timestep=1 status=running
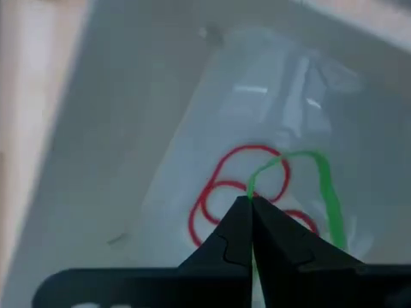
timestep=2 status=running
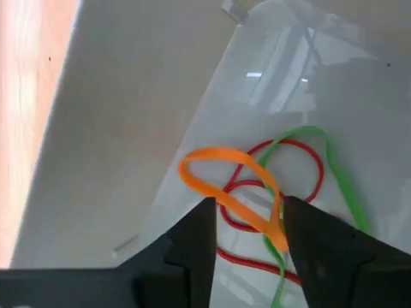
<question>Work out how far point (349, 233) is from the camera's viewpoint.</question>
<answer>Depth: 2.7 inches.</answer>
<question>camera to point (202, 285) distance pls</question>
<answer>Roughly 2.9 inches from the viewpoint.</answer>
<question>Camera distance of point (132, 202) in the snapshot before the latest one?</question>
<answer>Looks like 7.4 inches.</answer>
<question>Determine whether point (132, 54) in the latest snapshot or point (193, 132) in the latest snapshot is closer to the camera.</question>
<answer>Point (132, 54) in the latest snapshot is closest.</answer>
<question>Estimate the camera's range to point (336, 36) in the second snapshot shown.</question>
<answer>Roughly 4.5 inches from the viewpoint.</answer>
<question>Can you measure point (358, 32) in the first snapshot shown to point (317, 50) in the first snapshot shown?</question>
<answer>The distance is about 0.8 inches.</answer>
